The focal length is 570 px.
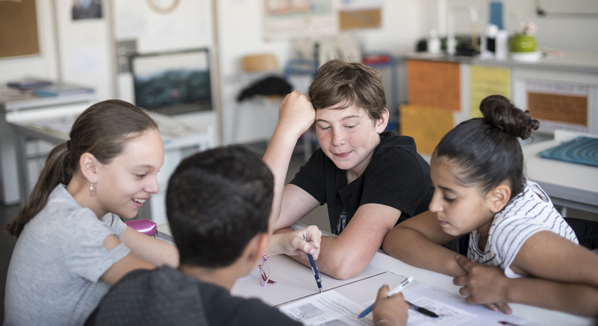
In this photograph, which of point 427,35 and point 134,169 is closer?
point 134,169

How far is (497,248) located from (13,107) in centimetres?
326

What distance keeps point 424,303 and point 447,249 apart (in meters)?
0.17

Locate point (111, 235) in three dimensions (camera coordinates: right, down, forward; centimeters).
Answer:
(-37, 14, 114)

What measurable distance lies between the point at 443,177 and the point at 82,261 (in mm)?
736

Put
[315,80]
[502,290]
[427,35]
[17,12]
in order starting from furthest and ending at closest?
[427,35] → [17,12] → [315,80] → [502,290]

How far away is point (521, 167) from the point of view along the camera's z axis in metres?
1.18

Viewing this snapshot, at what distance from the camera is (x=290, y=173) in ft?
15.3

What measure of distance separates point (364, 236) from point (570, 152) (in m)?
1.19

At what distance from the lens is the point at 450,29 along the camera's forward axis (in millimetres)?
6164

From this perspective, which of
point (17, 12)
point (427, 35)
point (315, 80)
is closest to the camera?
point (315, 80)

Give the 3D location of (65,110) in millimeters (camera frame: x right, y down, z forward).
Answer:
(-1496, -333, 3672)

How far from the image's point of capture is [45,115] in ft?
11.9

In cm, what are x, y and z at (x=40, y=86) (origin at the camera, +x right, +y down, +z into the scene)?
(-176, -52, 390)

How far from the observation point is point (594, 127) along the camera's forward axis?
12.7ft

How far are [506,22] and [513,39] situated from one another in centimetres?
165

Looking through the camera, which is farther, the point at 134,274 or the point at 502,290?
the point at 502,290

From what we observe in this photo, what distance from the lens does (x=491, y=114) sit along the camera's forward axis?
45.8 inches

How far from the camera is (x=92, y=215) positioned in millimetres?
1162

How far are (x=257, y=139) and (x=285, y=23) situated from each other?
117 cm

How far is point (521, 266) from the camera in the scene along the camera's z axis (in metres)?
1.09

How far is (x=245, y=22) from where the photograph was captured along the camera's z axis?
5363mm

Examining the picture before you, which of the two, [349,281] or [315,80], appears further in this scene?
[315,80]
